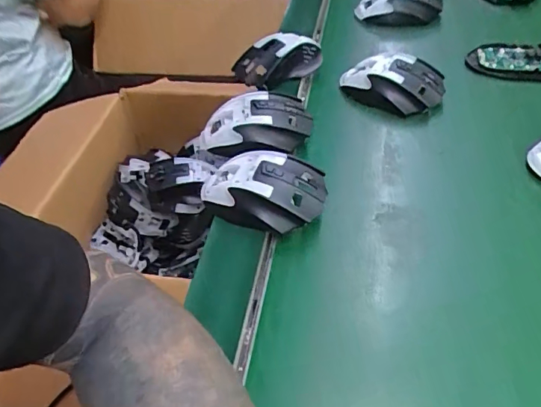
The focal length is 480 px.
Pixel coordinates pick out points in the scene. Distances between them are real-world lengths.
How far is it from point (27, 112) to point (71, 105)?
0.347ft

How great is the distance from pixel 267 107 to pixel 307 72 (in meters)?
0.12

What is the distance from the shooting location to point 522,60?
57.2 cm

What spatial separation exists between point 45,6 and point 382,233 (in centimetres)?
87.3

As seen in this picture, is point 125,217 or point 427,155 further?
point 125,217

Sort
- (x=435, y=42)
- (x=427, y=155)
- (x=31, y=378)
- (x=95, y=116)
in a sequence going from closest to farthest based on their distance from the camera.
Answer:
(x=427, y=155) → (x=31, y=378) → (x=435, y=42) → (x=95, y=116)

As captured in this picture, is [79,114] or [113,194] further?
[79,114]

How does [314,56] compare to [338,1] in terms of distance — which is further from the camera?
[338,1]

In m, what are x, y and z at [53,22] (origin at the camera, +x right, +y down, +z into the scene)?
(-0.440, -0.367, 0.972)

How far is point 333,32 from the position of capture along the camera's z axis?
688mm

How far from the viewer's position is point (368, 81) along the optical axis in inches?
21.14

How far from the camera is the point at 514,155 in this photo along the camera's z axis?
1.561 feet

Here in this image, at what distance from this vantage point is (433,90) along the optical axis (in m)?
0.54

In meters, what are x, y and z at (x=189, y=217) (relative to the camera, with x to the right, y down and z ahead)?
(-0.122, 0.021, 0.721)

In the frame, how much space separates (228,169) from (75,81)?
2.256 ft

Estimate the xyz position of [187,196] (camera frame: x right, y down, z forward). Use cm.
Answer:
(-12.0, -1.0, 69.6)

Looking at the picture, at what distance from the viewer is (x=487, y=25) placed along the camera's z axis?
697mm

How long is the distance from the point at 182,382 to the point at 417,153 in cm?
33.0

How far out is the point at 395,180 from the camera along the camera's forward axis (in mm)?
462

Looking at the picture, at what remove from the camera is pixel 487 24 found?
2.285 ft

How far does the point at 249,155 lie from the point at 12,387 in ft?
1.33

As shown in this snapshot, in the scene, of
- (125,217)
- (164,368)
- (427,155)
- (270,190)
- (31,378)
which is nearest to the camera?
(164,368)

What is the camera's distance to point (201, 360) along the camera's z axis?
27.7cm
